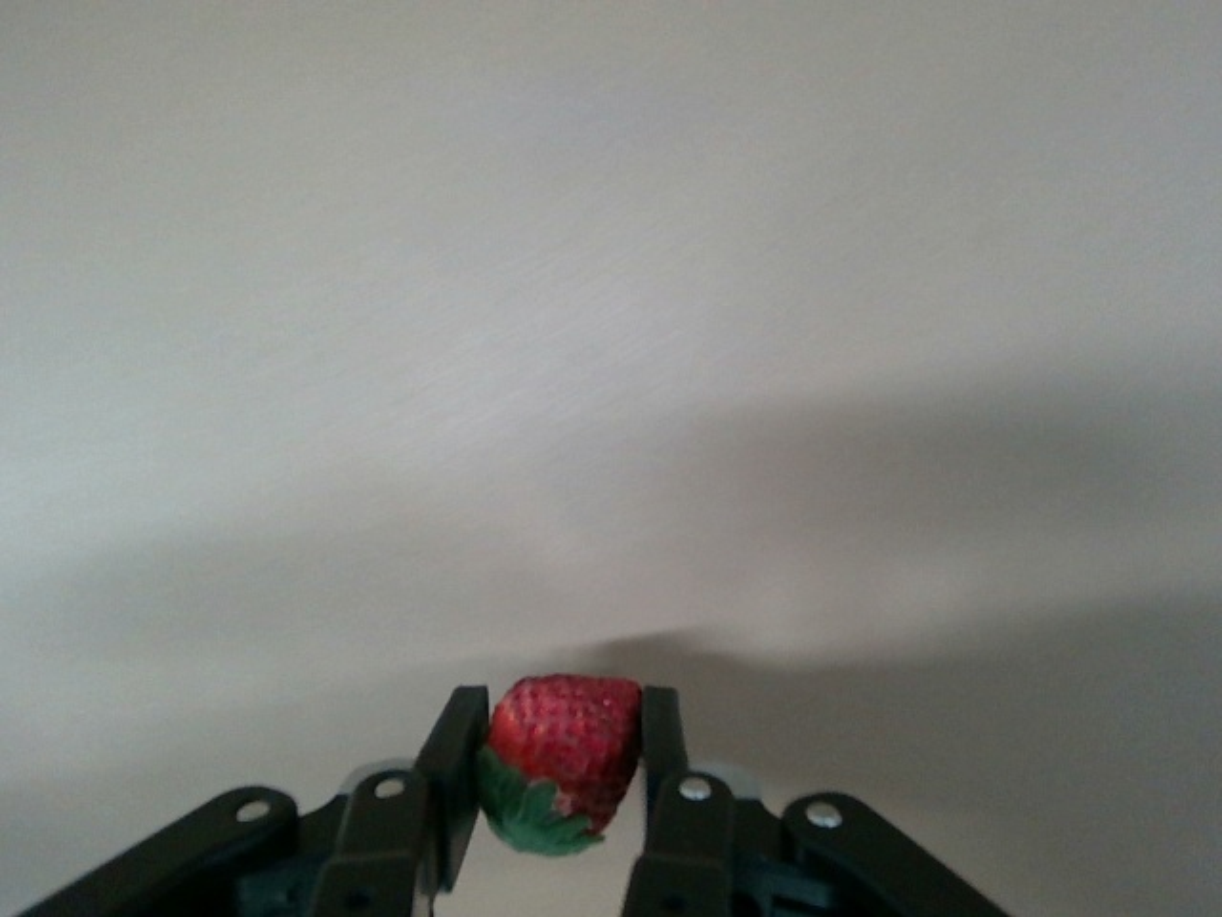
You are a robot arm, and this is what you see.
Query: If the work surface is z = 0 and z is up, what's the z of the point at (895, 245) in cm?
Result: 0.0 centimeters.
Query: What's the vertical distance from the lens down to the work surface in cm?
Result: 18.0 centimeters.
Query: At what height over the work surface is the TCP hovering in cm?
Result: 3.0 centimeters.
